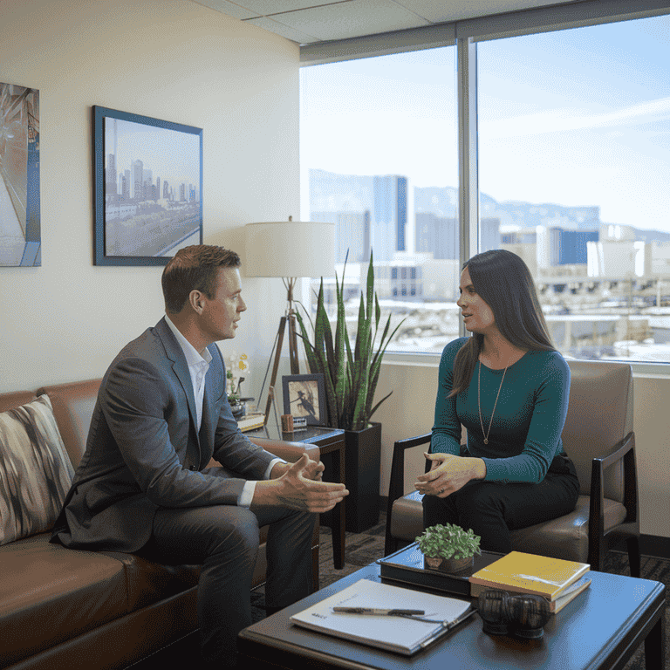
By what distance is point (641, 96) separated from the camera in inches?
143

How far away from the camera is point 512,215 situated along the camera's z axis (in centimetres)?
397

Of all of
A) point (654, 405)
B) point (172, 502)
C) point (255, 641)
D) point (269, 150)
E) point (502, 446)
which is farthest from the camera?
point (269, 150)

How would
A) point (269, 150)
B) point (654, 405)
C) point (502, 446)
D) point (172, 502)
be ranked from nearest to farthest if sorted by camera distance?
point (172, 502), point (502, 446), point (654, 405), point (269, 150)

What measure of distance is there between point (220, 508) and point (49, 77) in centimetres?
188

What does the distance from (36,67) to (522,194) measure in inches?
94.7

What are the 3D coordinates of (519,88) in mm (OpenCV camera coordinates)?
(967, -1291, 3908)

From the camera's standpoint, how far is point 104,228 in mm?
3209

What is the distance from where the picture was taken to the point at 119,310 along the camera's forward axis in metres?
3.34

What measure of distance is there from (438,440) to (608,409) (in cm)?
74

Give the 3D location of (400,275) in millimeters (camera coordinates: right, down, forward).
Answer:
(381, -346, 4320)

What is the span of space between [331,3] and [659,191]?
1.85 meters

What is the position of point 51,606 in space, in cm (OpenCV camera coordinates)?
(-74, 71, 195)

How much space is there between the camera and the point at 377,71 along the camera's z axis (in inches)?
170

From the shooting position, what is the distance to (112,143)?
322 cm

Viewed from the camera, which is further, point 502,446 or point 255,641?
point 502,446

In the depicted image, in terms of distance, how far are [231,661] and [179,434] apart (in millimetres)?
686

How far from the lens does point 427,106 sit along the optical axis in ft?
13.7

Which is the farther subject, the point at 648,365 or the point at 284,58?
the point at 284,58

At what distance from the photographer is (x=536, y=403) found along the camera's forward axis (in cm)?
252

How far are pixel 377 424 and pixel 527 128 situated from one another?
175 cm

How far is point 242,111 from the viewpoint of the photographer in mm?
4000
